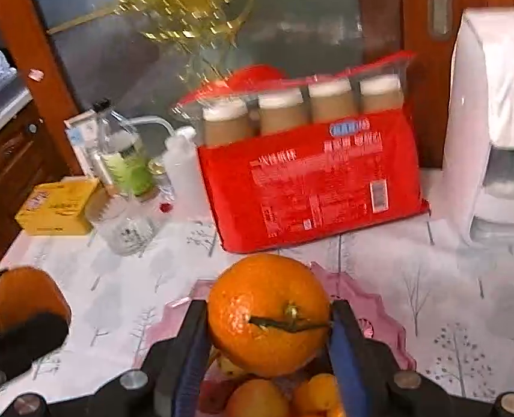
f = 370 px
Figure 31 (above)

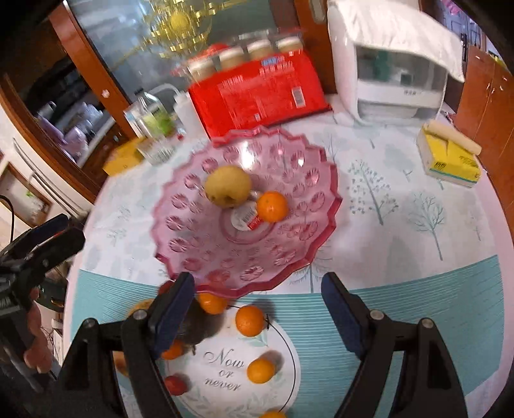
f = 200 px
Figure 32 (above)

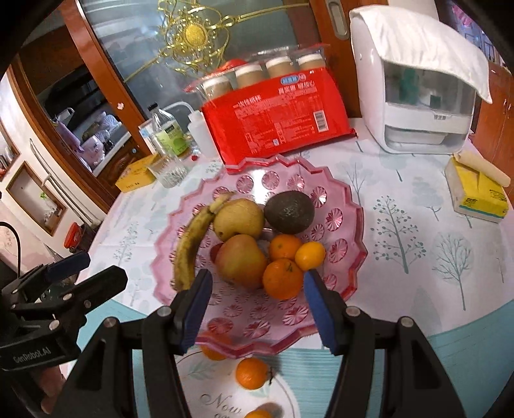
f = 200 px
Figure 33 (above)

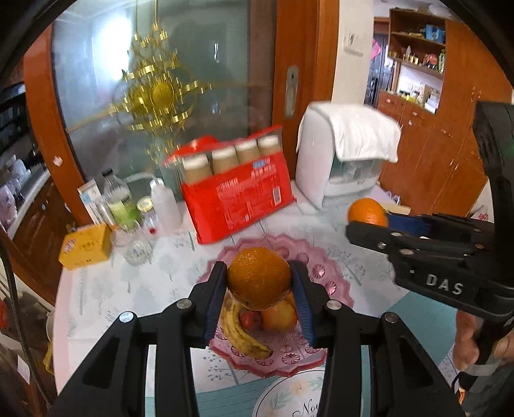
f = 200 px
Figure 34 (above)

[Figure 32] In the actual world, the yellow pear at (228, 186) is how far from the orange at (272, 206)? The segment joining the yellow pear at (228, 186) and the orange at (272, 206) has a length of 3 in.
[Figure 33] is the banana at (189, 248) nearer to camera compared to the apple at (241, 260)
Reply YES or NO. NO
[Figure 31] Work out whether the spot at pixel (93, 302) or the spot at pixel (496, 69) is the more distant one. Out of the spot at pixel (93, 302) and the spot at pixel (496, 69), the one further from the camera is the spot at pixel (93, 302).
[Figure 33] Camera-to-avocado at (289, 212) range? The avocado at (289, 212) sits 9 in from the camera.
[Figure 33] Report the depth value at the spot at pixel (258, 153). The image puts the spot at pixel (258, 153) at a depth of 15 in.
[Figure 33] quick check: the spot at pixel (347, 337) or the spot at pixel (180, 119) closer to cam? Of the spot at pixel (347, 337) and the spot at pixel (180, 119), the shallower in depth is the spot at pixel (347, 337).
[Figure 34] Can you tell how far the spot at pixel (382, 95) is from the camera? The camera sees the spot at pixel (382, 95) at a depth of 58 in.
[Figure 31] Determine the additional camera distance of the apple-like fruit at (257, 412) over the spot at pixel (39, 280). Relative to the camera, the apple-like fruit at (257, 412) is deeper than the spot at pixel (39, 280) by 6 in.
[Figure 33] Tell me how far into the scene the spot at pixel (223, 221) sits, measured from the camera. Measured from the camera, the spot at pixel (223, 221) is 10 in away.
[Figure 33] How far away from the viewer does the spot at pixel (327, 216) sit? The camera sees the spot at pixel (327, 216) at a depth of 9 in.
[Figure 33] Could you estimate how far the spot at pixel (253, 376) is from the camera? The spot at pixel (253, 376) has a depth from the camera of 6 in.
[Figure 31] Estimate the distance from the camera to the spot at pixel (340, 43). The z-distance from the camera to the spot at pixel (340, 43) is 20 in.
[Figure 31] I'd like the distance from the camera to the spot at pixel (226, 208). The distance from the camera to the spot at pixel (226, 208) is 18 in.
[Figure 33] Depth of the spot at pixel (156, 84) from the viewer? The camera sees the spot at pixel (156, 84) at a depth of 17 in.
